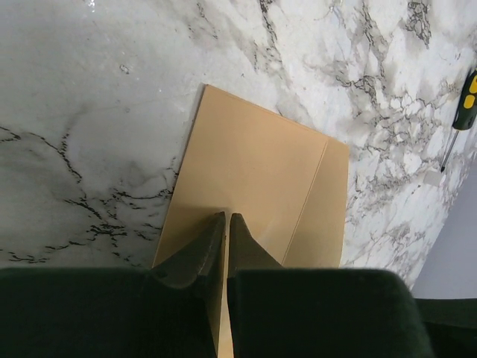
**Question:** How far are the pincers' tips from the yellow-and-black screwdriver at [466, 112], in mm?
**Answer:** 411 mm from the fingertips.

